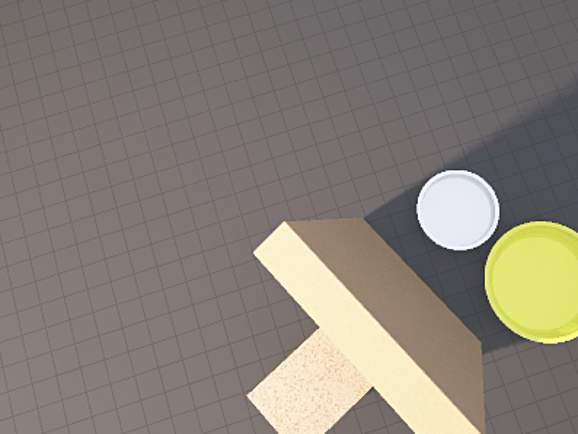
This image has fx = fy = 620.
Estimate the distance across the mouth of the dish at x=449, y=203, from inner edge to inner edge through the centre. 0.07 metres
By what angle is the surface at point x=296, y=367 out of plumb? 90 degrees
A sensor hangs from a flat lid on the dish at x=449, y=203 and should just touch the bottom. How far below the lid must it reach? 0.01 metres
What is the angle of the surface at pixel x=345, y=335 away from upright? 72 degrees
